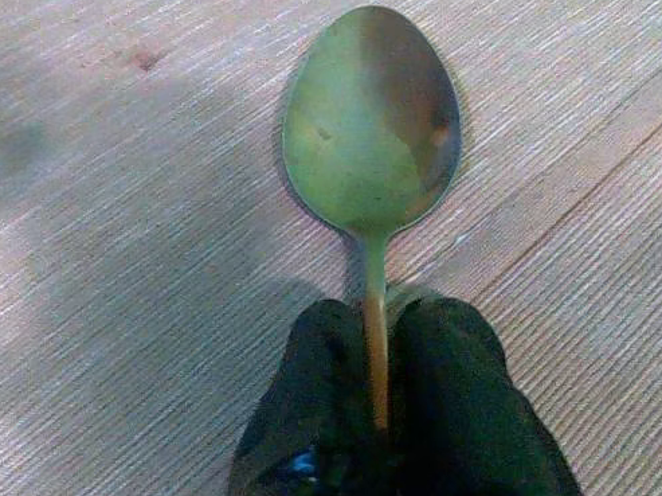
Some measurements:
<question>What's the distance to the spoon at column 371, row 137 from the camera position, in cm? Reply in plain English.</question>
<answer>The spoon at column 371, row 137 sits 12 centimeters from the camera.</answer>
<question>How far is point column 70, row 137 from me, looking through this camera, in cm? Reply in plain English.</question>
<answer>From where the picture was taken, point column 70, row 137 is about 13 centimeters away.</answer>
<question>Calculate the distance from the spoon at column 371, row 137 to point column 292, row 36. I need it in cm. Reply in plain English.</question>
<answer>Measured in 3D, the distance from the spoon at column 371, row 137 to point column 292, row 36 is 5 centimeters.</answer>
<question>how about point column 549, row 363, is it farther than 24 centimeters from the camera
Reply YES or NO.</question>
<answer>NO</answer>
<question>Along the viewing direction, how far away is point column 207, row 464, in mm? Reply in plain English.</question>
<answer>In this image, the depth of point column 207, row 464 is roughly 92 millimeters.</answer>
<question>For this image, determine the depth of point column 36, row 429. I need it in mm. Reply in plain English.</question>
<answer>From the viewpoint of this photo, point column 36, row 429 is 98 millimeters away.</answer>
